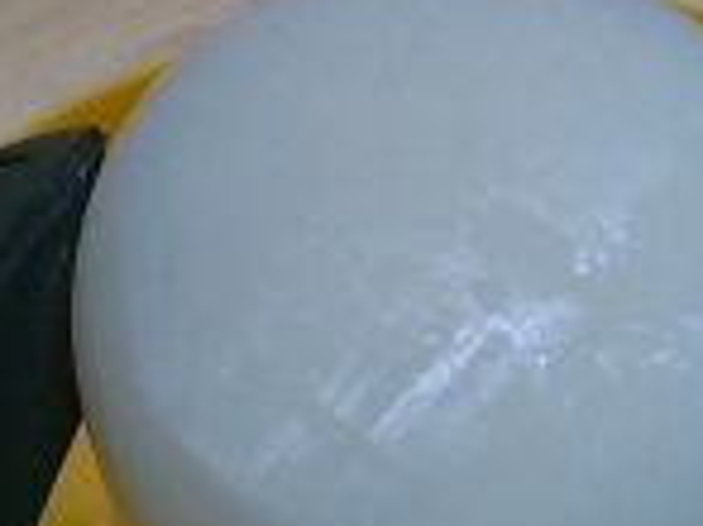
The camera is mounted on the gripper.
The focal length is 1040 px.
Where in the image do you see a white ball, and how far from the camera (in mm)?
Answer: (480, 332), 75 millimeters
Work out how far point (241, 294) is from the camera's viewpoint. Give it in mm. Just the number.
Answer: 77
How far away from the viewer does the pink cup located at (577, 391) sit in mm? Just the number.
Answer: Pink cup not found
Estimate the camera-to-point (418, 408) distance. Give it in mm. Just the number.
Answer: 73
